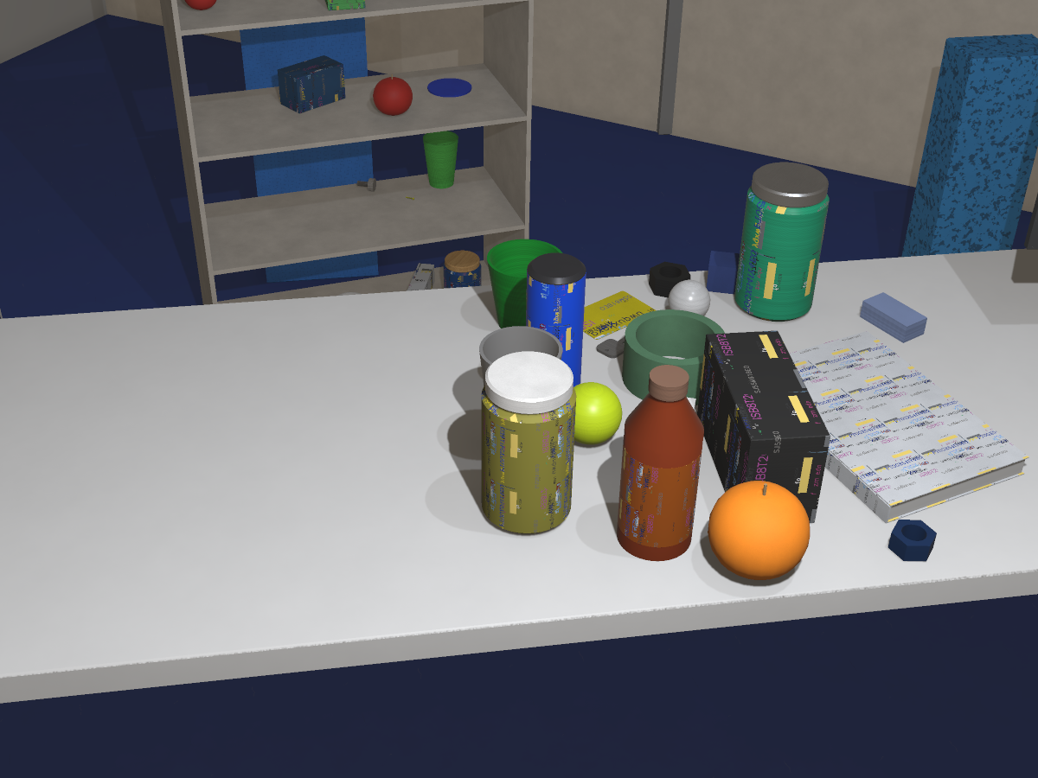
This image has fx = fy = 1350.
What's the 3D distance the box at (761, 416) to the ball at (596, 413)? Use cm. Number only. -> 15.3
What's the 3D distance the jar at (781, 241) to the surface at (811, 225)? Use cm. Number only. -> 3.3
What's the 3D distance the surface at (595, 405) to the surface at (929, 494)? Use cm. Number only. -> 29.3
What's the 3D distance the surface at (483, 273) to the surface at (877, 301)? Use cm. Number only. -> 190.6
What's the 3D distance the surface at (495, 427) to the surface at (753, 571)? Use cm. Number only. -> 22.9
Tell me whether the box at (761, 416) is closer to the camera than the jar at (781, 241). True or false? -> True
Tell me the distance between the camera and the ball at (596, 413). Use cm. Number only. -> 117.9
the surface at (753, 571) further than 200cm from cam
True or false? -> False
